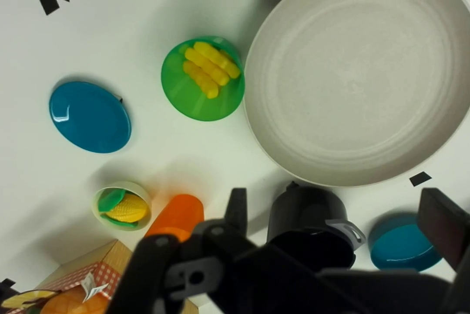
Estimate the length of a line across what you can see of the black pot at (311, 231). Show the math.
Actual size ≈ 12.0 cm
Opposite edges: (275, 201), (353, 251)
Apparent size = √((353 - 275)² + (251 - 201)²) = 93 px
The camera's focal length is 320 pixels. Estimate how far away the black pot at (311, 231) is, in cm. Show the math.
Distance = focal length · actual size / apparent size = 320 · 12.0 / 93 = 41.3 cm
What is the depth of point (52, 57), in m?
0.364
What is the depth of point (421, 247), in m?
0.497
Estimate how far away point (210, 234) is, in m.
0.113
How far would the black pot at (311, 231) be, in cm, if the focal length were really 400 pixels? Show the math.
Distance = focal length · actual size / apparent size = 400 · 12.0 / 93 = 51.6 cm
